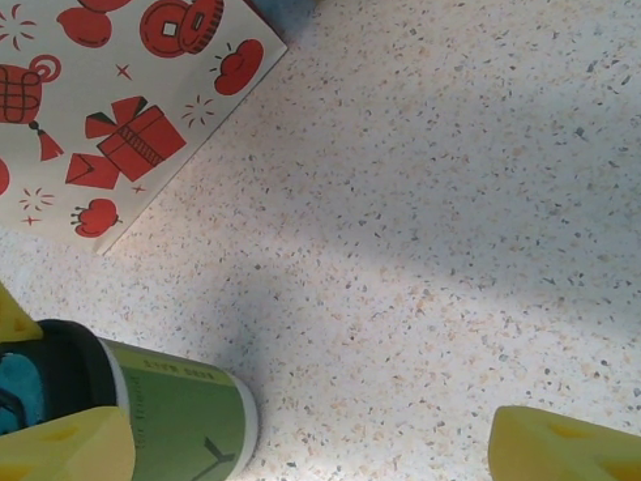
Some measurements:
Could you check which is nearer to the camera, pixel (182, 471) or pixel (109, 195)?
Answer: Pixel (182, 471) is closer to the camera.
Checking: how far is pixel (182, 471) from pixel (541, 296)?
Answer: 170 mm
what depth is pixel (541, 296) at
Answer: It's 221 mm away.
What distance is there between pixel (552, 79) and pixel (256, 280)?
Answer: About 187 mm apart.
Is pixel (24, 162) more remote from the camera than pixel (552, 79)?
Answer: Yes.
